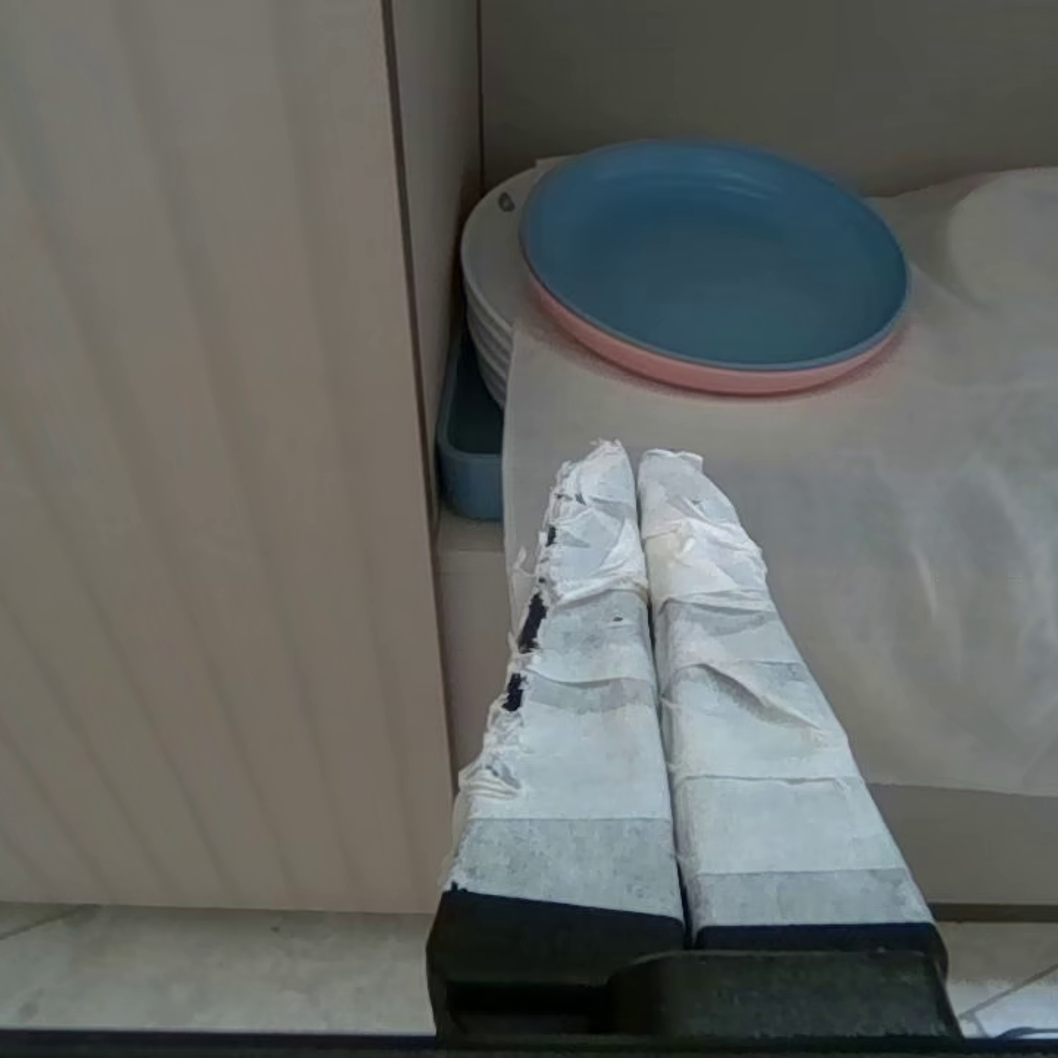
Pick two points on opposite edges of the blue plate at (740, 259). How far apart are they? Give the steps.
Physical span ~ 19.1 cm
Edge pixels: (523, 216), (908, 293)
Span in pixels = sqrt((908 - 523)**2 + (293 - 216)**2) = 393 px
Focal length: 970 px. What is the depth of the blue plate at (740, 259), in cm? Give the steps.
Distance from the camera = focal length * physical span / span in pixels = 970 * 19.1 / 393 = 47.1 cm
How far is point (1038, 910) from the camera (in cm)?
70.2
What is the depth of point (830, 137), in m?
0.652
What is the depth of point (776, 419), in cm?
42.1
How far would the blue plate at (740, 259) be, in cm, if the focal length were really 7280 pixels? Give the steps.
Distance from the camera = focal length * physical span / span in pixels = 7280 * 19.1 / 393 = 353.8 cm
